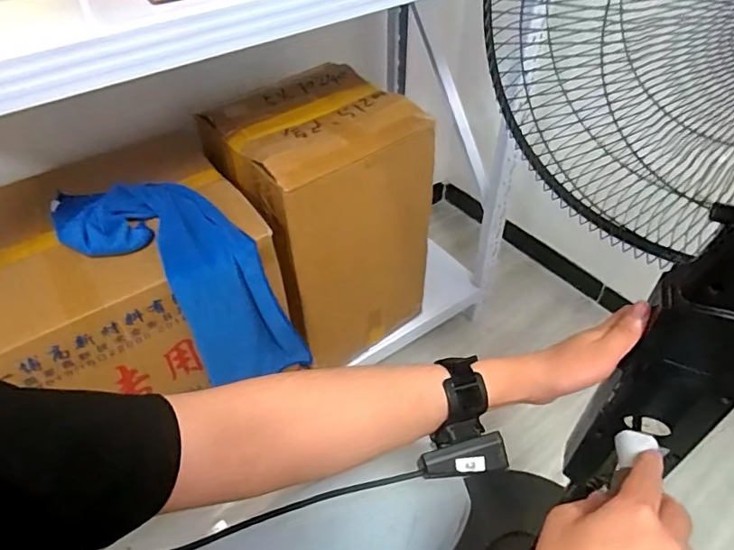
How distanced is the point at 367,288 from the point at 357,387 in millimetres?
778

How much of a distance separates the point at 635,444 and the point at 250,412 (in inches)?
10.76

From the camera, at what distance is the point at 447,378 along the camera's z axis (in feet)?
1.370

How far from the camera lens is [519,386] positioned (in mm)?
430

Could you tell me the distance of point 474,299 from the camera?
4.456 ft

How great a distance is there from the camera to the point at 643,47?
47.7 cm

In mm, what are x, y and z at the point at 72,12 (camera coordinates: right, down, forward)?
(-354, -317, 622)

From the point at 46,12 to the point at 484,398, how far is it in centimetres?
66.5

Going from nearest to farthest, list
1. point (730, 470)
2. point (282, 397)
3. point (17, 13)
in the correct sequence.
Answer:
point (282, 397) < point (17, 13) < point (730, 470)

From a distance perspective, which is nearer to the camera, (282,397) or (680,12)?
(282,397)

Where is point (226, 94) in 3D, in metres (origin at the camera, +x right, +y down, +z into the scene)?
(-0.267, -0.343, 0.980)

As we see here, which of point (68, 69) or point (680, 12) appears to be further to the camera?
point (68, 69)

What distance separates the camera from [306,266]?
3.252 ft

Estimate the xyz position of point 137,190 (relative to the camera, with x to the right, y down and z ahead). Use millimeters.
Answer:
(-359, -132, 810)

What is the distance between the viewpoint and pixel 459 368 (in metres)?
0.426

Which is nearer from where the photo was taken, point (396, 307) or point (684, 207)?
point (684, 207)

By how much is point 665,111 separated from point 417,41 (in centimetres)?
83.9

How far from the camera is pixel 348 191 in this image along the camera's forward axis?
885mm

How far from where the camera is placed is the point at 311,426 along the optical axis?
36.7cm

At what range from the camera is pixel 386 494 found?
0.560 metres

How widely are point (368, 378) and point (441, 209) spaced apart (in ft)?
5.029

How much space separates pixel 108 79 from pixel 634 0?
509mm

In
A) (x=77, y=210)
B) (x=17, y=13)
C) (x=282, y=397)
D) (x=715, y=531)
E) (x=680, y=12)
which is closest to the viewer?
(x=282, y=397)
